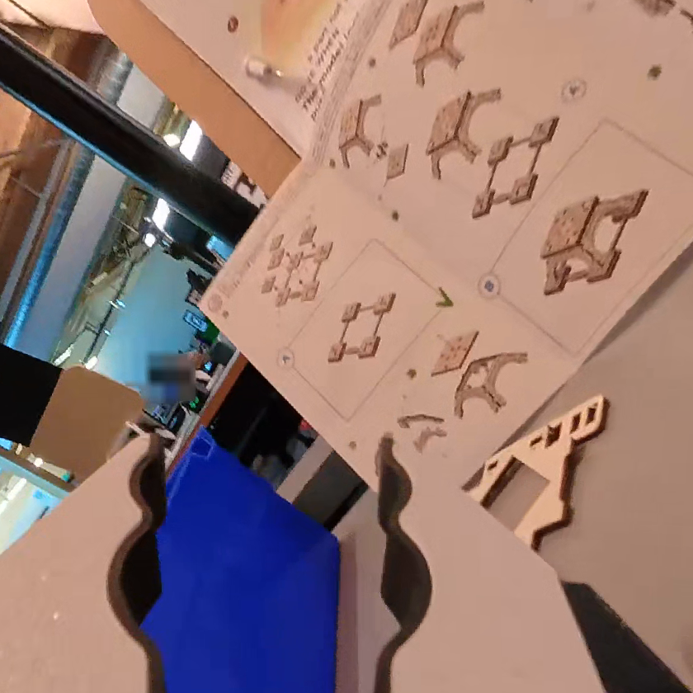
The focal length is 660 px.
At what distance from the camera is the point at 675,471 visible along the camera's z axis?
0.617ft

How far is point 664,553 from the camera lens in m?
0.17

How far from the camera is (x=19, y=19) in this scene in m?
4.27

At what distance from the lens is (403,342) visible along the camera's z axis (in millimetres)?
300

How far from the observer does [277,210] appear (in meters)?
0.34

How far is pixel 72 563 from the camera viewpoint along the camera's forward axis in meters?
0.09

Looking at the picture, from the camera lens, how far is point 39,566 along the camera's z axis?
3.41 inches

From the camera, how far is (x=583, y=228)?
0.881 ft

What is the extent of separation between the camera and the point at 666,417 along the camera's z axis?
0.21 metres
